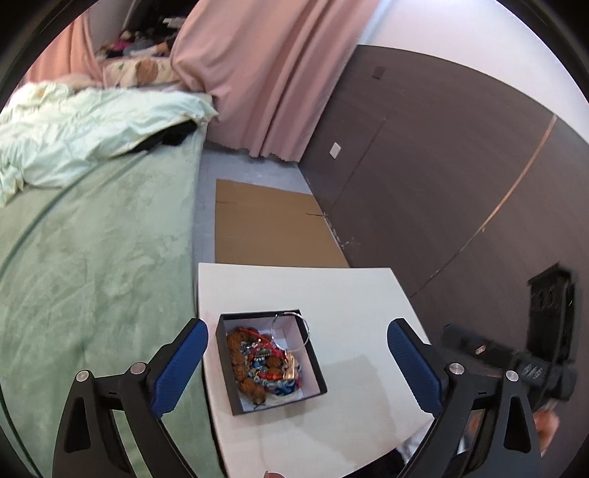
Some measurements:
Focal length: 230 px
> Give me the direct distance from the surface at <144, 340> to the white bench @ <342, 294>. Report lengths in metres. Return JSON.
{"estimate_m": 0.347}
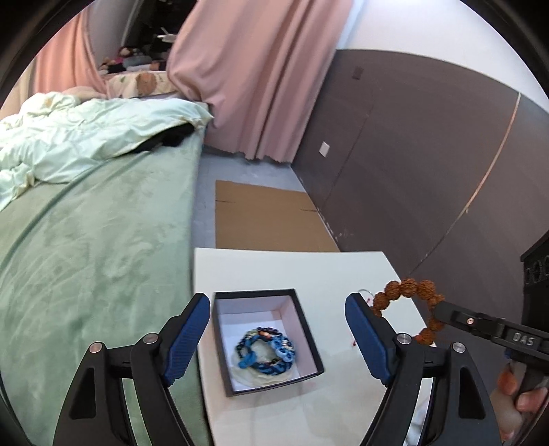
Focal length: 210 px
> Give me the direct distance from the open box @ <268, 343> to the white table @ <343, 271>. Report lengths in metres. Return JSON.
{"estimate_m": 0.230}
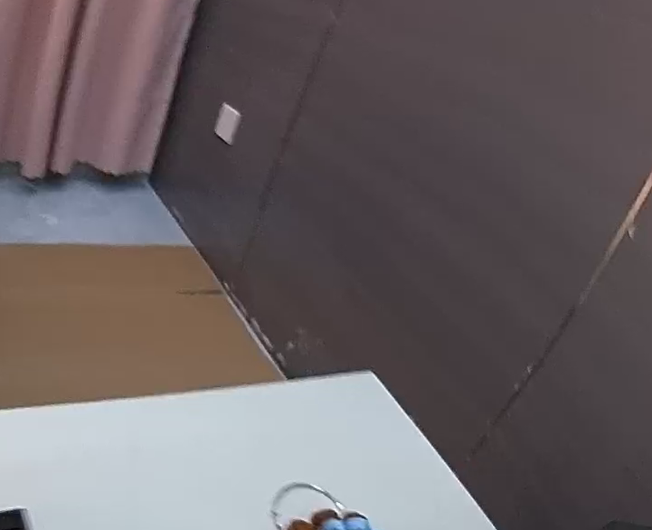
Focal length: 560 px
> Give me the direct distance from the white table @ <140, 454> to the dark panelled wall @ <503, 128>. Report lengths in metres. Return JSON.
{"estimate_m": 0.705}
